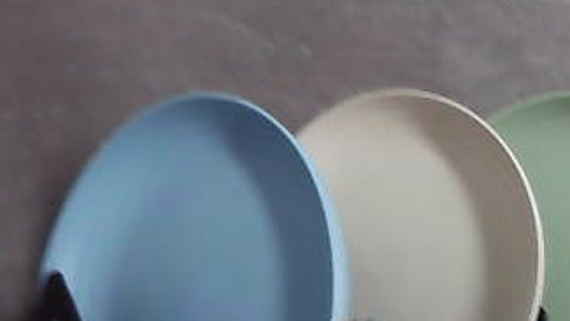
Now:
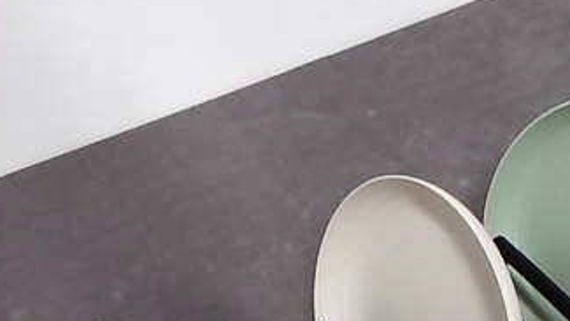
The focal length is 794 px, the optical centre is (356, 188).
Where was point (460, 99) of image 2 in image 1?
[396, 71]
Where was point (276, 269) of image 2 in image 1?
hidden
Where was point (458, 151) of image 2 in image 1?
hidden
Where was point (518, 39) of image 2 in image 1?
[454, 38]
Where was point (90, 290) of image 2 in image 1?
out of view
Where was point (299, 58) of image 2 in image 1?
out of view
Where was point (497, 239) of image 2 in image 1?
hidden
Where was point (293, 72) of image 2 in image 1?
out of view
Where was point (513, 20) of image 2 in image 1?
[451, 19]
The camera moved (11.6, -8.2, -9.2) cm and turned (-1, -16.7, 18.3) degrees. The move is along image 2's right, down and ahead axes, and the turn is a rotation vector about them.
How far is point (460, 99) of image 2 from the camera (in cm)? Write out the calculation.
Match in image 1: (396, 71)
Lens distortion: small
With the camera's turn undone = (396, 71) rotated by (1, 16.7, -18.3) degrees = (590, 5)
Parallax in x = 590 - 460 = 130 px
Pixels from centre = 590 - 356 = 234 px
Depth = (focal length × move right - pixels from centre × move ahead) / parallax = (794 × 11.6 - 234 × (-9.2)) / 130 = (9210.4 - (-2152.8)) / 130 = 11363.2 / 130 = 87.4 cm
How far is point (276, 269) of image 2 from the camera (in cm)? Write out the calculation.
Match in image 1: hidden, so can't triangulate
Estimated depth ≈ 70.7 cm
